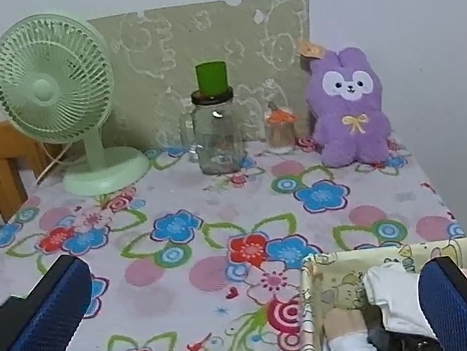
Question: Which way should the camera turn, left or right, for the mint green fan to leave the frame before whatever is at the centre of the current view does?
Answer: right

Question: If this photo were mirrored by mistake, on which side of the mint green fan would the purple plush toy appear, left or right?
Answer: left

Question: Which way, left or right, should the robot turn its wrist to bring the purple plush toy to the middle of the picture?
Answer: right

